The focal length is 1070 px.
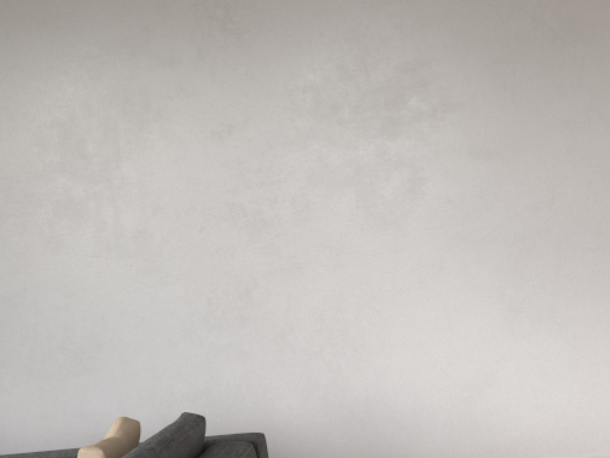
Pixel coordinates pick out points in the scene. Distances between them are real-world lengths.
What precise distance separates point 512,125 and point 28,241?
7.94 feet

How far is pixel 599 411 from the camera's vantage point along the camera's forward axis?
16.3 feet

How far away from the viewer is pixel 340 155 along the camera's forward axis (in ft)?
16.8

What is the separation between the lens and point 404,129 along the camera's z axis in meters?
5.08

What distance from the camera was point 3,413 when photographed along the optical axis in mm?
5308

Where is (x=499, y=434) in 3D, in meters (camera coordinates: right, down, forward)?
(0.91, 0.96, 5.02)

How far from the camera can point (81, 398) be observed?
526cm

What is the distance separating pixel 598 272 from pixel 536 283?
0.28m

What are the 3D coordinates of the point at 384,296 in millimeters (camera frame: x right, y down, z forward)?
(377, 321, 5085)

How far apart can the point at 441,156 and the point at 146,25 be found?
157 cm

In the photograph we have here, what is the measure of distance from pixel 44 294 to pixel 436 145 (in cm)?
206

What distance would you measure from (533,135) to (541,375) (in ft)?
3.64

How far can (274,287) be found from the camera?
515cm

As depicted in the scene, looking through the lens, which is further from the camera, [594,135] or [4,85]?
[4,85]

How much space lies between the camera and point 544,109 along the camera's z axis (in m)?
5.01

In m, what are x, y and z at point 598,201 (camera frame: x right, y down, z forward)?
(1.34, -0.13, 4.97)

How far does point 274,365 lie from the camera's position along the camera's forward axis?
16.9ft

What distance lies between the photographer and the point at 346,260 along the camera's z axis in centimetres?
511

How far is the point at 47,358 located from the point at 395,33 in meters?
2.32
